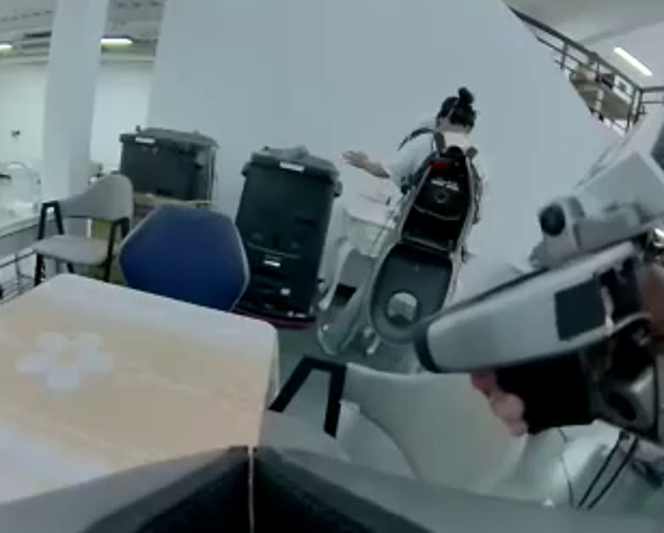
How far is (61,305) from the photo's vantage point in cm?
57.2

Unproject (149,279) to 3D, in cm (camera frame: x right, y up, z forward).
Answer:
(-59.6, -3.8, 95.7)

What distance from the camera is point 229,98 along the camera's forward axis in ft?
7.589

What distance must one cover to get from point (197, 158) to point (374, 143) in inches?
53.17

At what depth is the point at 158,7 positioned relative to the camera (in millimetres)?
2910

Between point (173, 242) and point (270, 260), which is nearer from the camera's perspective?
point (173, 242)

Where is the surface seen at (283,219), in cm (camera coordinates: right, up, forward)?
(-27.8, 28.2, 189.2)

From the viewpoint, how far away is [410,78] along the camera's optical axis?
2383 mm

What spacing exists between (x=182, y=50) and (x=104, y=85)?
249.5 centimetres

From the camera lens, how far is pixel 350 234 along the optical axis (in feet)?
7.645

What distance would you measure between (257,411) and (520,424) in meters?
0.450

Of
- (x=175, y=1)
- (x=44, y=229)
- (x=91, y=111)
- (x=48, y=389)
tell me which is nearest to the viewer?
(x=48, y=389)

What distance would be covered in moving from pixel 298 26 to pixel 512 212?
2248 mm

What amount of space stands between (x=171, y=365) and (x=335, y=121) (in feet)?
7.610

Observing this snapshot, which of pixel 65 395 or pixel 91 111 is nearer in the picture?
pixel 65 395

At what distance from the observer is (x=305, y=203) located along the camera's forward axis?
6.186 feet

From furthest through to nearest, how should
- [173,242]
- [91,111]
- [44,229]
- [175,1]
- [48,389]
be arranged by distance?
[175,1] → [91,111] → [44,229] → [173,242] → [48,389]

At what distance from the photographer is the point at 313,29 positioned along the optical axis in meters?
2.218

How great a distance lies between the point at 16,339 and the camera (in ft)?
1.389

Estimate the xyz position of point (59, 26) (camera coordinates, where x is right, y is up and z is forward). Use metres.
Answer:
(-1.512, 1.509, 1.266)

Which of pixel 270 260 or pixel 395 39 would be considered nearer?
pixel 270 260

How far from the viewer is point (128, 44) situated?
3328 millimetres

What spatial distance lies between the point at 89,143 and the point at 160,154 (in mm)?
557
